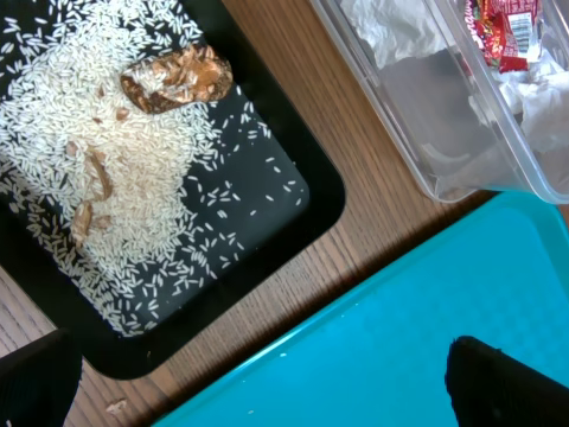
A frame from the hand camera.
The direct distance between the surface at x=96, y=180 and the surface at x=77, y=127 works out to 35 mm.
In the depth comparison of the surface at x=470, y=57 and the surface at x=551, y=254, the closer one is the surface at x=470, y=57.
The camera depth at the surface at x=560, y=369 is 350 mm.
